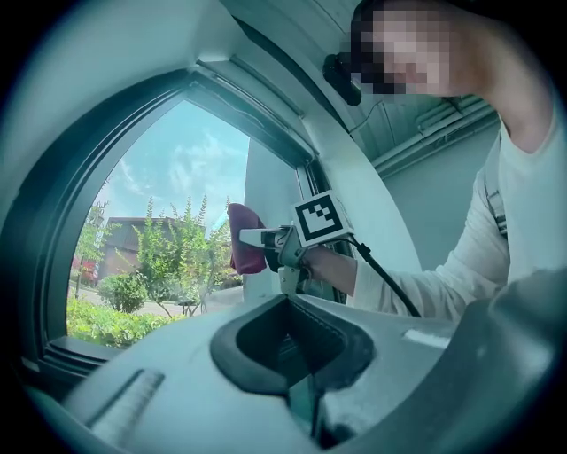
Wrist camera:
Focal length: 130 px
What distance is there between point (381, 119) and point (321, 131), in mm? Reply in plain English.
distance from point (381, 119) to point (321, 131) is roughly 1393 mm

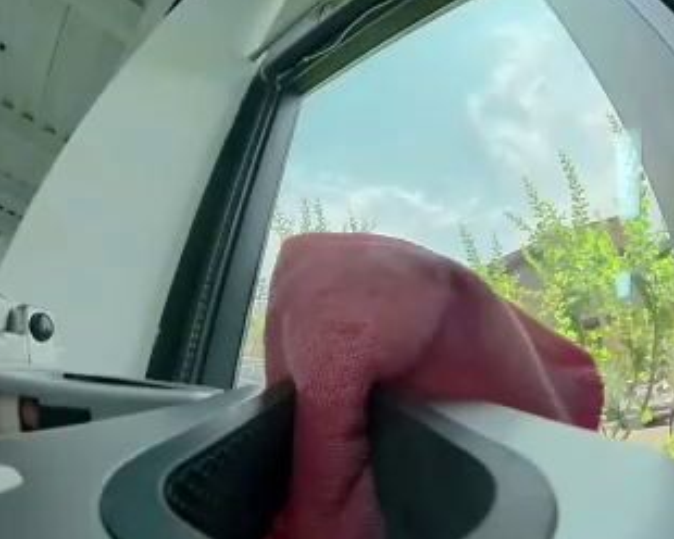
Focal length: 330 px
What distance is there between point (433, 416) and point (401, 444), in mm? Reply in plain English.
distance from point (433, 416) to point (401, 444) is roughly 14 mm

